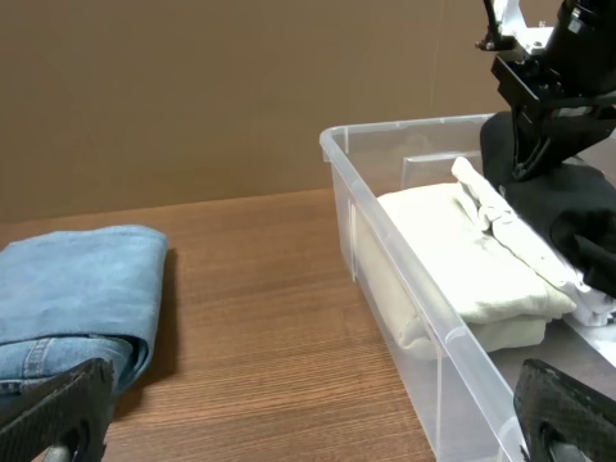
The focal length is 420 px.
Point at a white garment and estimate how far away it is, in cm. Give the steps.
Location: (492, 216)
Edge pixels: (462, 185), (609, 317)
Size in pixels = √((609 − 462)² + (317 − 185)²) = 198 px
Physical size ≈ 16.3 cm
Distance = focal length × physical size ÷ size in pixels = 420 × 16.3 ÷ 198 = 34.6 cm
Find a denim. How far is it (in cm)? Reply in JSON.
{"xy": [58, 307], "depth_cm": 33.1}
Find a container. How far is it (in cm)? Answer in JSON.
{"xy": [392, 155], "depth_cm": 44.6}
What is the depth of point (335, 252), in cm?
47.6
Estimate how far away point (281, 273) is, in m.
0.44
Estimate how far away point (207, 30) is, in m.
0.51
